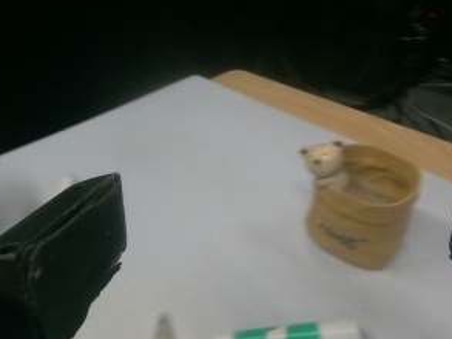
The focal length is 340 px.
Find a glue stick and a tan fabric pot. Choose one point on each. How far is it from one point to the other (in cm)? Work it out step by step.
Glue stick: pixel (333, 336), depth ≈ 21.2 cm
Tan fabric pot: pixel (358, 216), depth ≈ 24.0 cm
Difference across the image ≈ 7.7 cm
Depth difference = 24.0 − 21.2 = 2.8 cm
Total distance = √(difference across the image² + depth difference²) = √(7.7² + 2.8²) = 8.2 cm
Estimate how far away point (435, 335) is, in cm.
22.9
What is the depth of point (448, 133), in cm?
148.6
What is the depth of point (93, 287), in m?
0.073
